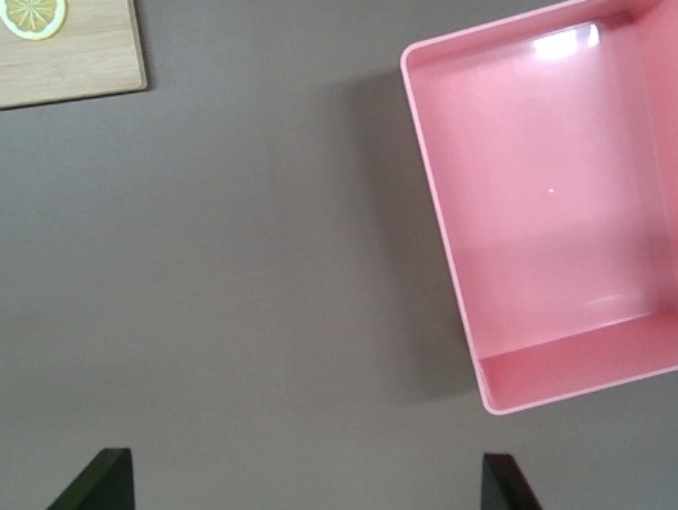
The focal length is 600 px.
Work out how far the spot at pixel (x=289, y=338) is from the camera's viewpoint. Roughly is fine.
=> About 60 cm.
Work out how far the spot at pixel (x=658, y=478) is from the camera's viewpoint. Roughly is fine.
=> About 62 cm.
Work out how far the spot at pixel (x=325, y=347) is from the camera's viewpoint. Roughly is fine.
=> About 61 cm.
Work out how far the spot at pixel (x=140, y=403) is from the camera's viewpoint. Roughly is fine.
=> About 62 cm.
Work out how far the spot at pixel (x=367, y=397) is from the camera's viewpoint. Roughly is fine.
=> About 62 cm.
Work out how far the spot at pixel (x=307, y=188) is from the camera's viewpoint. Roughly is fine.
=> About 58 cm.
